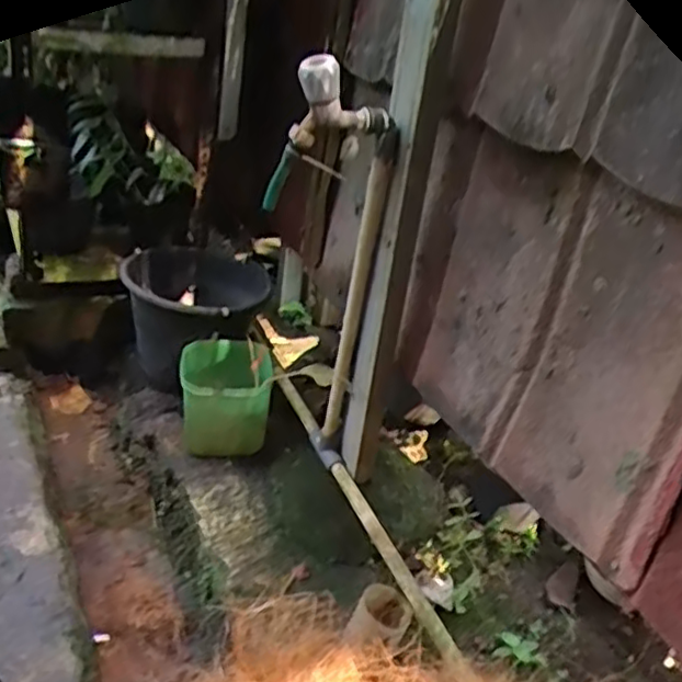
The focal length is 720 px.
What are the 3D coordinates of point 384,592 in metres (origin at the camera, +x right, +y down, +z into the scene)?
(0.053, 0.306, 0.871)

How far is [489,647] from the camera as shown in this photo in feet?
3.004

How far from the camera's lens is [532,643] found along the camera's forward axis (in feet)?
3.037

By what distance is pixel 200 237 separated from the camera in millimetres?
1383

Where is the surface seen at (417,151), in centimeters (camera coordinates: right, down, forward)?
(9.0, -22.4, 84.9)

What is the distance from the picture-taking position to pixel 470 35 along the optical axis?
84.5 centimetres

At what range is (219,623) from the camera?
0.962 meters

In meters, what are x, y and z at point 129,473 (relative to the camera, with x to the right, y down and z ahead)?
(-0.366, 0.229, 1.243)

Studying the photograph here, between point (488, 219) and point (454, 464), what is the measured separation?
1.639 feet

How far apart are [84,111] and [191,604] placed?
86.6 cm

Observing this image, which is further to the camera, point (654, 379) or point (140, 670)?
point (140, 670)

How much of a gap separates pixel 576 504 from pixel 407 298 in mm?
336

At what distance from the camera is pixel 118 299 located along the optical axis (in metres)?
1.402

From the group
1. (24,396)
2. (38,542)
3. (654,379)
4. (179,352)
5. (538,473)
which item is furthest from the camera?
(24,396)

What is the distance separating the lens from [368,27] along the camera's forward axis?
3.296ft

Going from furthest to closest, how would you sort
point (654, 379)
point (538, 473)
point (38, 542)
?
point (38, 542) → point (538, 473) → point (654, 379)

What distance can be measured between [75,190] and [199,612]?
0.738 meters

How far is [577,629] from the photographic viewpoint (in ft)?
3.156

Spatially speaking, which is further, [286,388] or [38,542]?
[286,388]

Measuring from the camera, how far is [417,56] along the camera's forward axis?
0.825m

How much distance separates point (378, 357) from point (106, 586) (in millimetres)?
578

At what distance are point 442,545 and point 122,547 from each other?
1.738ft

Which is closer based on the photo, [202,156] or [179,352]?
[179,352]
